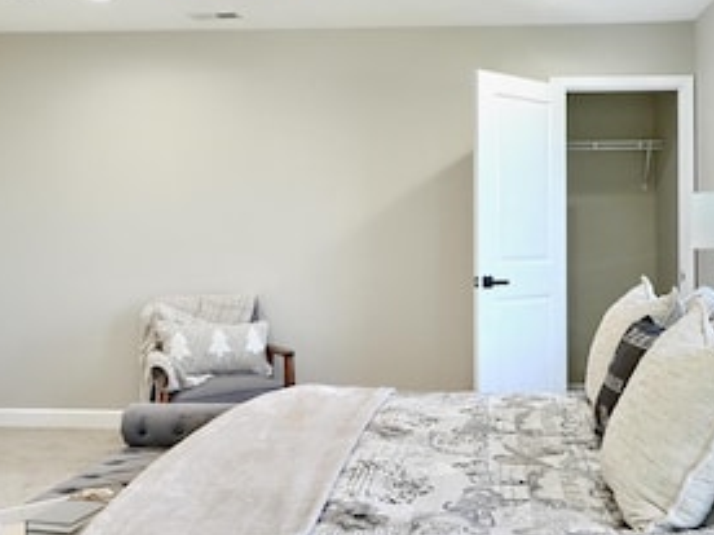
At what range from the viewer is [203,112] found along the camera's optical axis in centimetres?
480

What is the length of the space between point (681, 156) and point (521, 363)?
157cm

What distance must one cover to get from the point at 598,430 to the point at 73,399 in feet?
12.5

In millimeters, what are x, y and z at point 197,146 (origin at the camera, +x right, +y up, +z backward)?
(-976, 780, -4819)

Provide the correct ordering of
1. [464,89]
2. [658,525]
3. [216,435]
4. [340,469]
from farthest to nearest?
[464,89]
[216,435]
[340,469]
[658,525]

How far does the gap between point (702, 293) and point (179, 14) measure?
3.40m

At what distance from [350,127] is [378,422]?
2.60 meters

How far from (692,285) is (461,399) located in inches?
82.6

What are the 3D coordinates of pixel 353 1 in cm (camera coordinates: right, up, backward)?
(0, 148, -409)

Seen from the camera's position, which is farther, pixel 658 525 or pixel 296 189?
pixel 296 189

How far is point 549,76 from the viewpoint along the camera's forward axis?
4425mm

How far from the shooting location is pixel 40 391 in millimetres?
5089

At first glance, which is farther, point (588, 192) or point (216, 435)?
point (588, 192)

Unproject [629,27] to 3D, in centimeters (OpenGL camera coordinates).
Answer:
(168, 148, -433)

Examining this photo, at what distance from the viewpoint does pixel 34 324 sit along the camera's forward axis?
5068 millimetres

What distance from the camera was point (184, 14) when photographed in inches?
175

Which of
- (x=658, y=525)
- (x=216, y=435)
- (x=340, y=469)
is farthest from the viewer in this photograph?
(x=216, y=435)

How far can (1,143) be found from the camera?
5.03 meters

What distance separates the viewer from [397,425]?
7.94ft

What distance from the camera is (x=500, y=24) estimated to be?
4.41 meters

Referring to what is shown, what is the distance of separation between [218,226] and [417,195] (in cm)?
128

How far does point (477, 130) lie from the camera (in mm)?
3941

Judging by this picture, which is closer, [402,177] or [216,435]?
[216,435]
